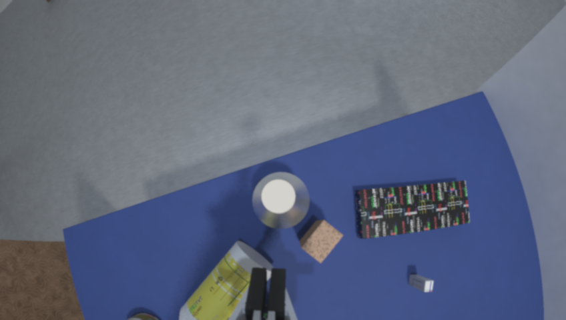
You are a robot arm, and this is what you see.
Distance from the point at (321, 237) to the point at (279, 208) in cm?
Around 6.2 cm.

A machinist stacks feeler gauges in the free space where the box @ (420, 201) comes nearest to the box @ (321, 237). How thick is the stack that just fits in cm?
Around 3.8 cm.

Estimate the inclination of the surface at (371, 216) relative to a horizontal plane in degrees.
Around 0 deg.

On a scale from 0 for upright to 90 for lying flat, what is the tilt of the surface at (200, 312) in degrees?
Around 79 deg.

